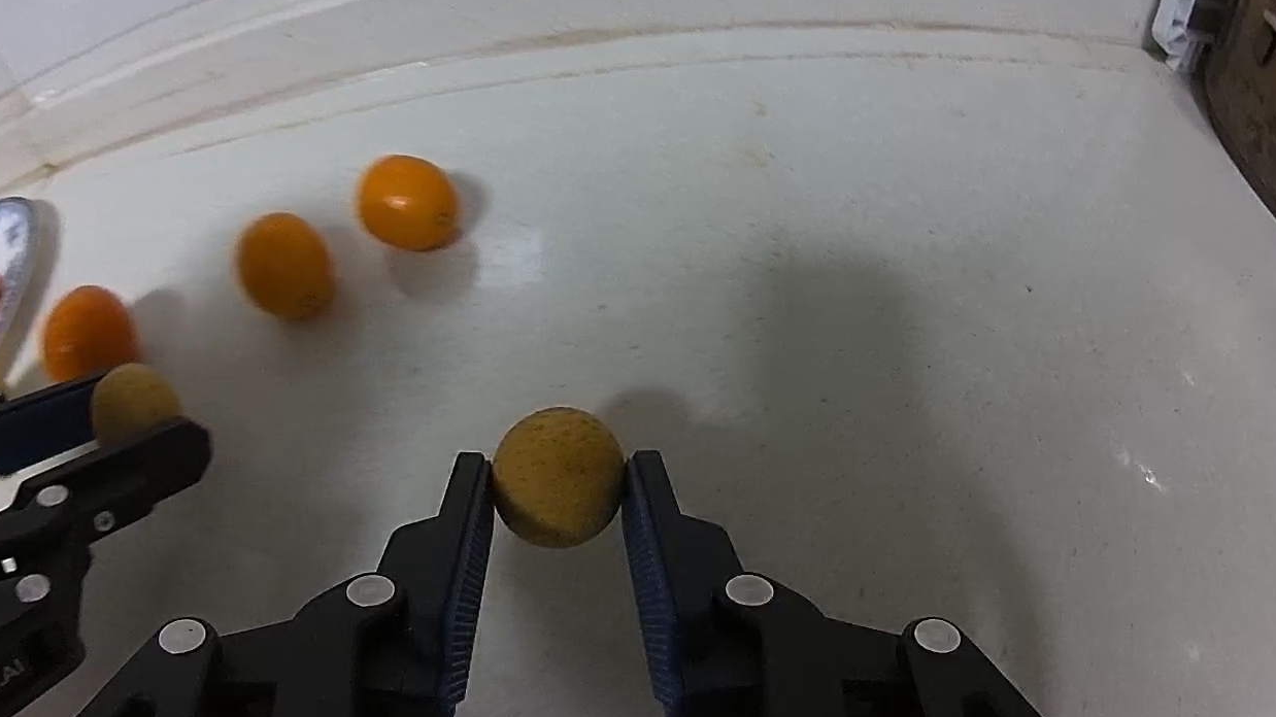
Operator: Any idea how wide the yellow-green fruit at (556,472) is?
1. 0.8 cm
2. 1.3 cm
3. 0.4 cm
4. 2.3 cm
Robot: 4
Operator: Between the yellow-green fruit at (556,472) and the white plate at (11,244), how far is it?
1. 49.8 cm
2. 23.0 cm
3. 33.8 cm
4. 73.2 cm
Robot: 3
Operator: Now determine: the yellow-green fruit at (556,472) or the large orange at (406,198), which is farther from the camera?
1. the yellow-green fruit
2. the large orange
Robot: 2
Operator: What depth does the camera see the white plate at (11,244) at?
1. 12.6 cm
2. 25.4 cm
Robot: 2
